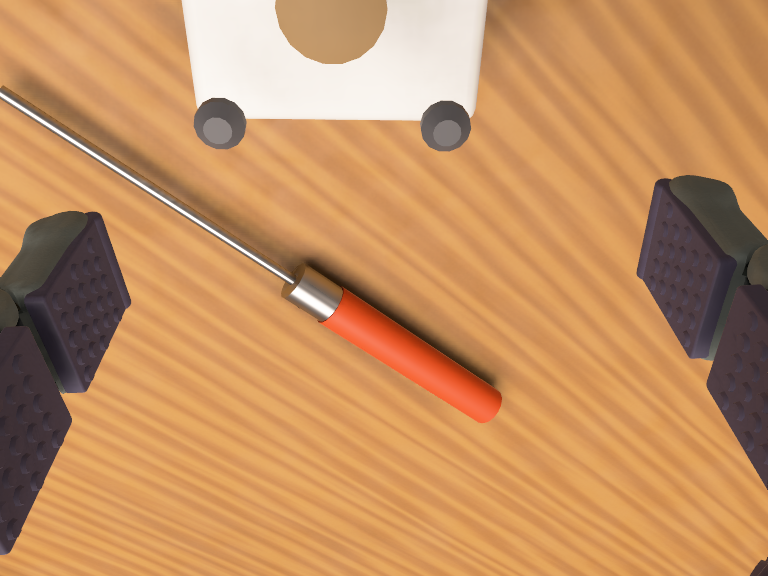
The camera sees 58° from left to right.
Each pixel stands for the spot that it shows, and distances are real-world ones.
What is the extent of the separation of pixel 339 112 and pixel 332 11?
0.074m

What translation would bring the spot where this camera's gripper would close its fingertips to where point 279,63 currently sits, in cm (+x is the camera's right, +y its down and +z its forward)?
(-4.1, -8.1, 13.9)

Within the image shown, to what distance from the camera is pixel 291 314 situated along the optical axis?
1.547 feet

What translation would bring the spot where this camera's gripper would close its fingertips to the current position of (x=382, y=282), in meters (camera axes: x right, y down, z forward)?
(0.000, 0.006, 0.318)

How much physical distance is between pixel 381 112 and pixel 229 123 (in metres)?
0.078

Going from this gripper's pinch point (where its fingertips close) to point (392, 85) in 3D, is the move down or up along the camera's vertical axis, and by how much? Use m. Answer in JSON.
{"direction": "up", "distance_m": 0.074}

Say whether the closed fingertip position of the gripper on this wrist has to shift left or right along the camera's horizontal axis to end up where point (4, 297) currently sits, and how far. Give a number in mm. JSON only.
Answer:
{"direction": "left", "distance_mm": 60}

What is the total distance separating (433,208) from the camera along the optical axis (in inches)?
16.74

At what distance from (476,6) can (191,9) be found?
0.110 metres

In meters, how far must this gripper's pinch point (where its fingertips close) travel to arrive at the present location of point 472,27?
0.166

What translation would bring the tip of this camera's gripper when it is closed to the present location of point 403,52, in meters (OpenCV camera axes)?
(0.009, -0.085, 0.138)

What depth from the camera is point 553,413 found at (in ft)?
1.771

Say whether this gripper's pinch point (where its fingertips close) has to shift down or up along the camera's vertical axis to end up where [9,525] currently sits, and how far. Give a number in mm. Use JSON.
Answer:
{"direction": "down", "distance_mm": 44}

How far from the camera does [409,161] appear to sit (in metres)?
0.405

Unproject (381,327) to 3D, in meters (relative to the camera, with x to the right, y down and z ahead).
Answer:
(-0.002, 0.026, 0.453)

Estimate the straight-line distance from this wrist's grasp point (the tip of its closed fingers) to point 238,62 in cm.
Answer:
17.0

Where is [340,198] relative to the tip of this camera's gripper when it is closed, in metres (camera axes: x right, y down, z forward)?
(-0.026, -0.045, 0.279)

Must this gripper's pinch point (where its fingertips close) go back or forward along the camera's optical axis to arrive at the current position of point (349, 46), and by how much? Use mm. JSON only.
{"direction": "forward", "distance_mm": 87}

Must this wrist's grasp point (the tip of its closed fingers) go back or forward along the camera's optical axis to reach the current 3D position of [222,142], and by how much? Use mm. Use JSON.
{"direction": "forward", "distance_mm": 102}

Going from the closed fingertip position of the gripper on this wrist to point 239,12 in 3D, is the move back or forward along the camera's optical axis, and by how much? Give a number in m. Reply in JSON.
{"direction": "forward", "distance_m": 0.126}
